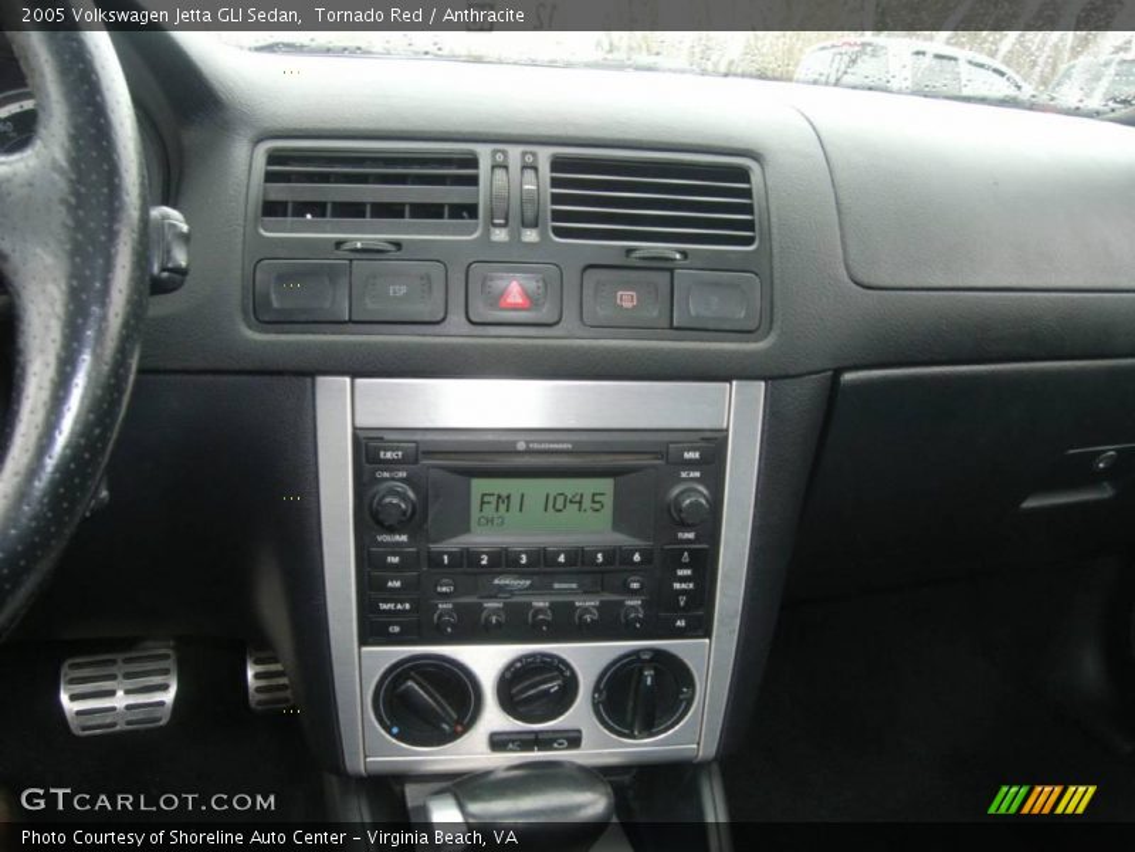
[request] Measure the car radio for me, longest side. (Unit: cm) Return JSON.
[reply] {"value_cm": 18.2}
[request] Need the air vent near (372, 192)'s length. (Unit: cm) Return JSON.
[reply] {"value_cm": 10.3}
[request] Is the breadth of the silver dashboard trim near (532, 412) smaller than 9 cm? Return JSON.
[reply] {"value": false}
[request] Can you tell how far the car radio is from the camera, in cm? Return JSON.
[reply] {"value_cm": 87.9}
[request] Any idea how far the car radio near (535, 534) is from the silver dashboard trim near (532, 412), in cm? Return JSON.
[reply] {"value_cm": 6.9}
